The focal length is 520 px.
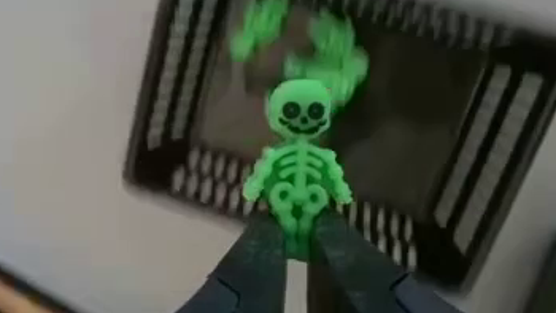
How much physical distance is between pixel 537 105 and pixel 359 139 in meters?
0.08

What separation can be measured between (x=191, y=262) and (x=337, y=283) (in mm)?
226

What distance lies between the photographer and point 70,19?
0.26m

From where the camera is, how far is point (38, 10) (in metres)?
0.26

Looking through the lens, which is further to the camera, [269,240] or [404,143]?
[404,143]

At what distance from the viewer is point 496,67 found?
0.23 meters

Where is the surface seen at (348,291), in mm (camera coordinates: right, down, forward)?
(9, 18, 71)

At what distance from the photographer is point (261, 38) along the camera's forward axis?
247 mm

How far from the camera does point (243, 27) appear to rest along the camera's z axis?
24.6 cm

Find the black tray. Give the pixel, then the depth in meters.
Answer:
(472, 161), 0.227 meters

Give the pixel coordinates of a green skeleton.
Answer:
(297, 161)

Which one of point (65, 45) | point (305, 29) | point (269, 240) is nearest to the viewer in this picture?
point (269, 240)

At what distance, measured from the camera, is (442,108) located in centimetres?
24.8

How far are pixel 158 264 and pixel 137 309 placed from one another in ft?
0.10

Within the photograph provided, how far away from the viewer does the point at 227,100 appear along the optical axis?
257 millimetres

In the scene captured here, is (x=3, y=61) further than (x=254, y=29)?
Yes

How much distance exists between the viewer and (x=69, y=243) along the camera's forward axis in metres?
0.29

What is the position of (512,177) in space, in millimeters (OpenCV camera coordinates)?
(86, 8, 201)

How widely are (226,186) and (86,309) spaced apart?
13.6 cm
